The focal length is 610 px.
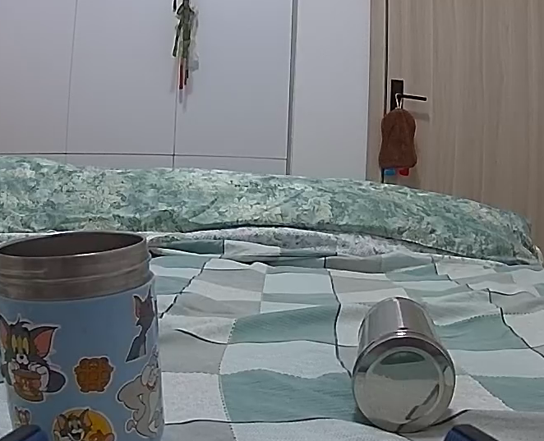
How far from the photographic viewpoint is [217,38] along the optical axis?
7.490 ft

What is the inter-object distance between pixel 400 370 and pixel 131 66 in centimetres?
212.8

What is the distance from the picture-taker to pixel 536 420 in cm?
33.9

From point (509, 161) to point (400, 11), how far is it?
0.737 m

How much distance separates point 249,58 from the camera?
7.524 ft

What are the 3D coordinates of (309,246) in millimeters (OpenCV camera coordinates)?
(66, 46, 1094)

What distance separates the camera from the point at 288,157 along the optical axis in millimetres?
2317

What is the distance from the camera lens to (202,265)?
3.200 feet

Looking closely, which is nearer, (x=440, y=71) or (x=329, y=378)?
(x=329, y=378)

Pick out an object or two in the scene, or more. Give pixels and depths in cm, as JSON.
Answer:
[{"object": "bare steel cup", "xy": [403, 364], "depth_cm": 35.4}, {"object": "green floral quilt", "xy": [169, 199], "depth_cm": 117.4}, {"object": "white wardrobe", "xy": [103, 2], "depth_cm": 225.8}, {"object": "door", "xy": [473, 60], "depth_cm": 233.6}, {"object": "blue cartoon-sticker cup", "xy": [79, 356], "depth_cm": 25.6}]

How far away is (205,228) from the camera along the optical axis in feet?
3.682

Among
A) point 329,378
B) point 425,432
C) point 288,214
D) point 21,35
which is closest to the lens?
point 425,432

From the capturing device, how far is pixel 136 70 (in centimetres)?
227.6

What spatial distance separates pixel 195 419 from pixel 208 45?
2.095 meters

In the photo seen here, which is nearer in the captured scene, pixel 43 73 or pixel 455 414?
pixel 455 414

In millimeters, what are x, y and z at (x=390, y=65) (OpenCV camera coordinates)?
(461, -608, 2321)

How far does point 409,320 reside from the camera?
1.301ft

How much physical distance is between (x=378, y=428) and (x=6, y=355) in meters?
0.221
